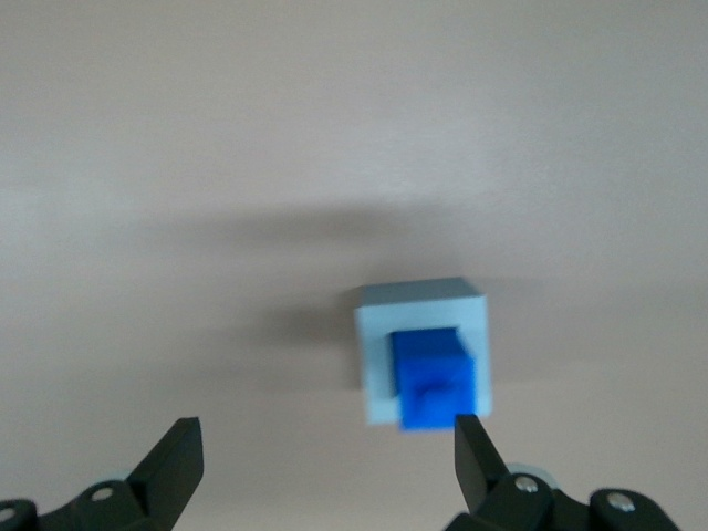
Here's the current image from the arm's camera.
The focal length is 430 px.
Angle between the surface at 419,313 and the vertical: 86°
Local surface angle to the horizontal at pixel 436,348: 86°
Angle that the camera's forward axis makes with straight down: 9°
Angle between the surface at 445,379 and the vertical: 85°
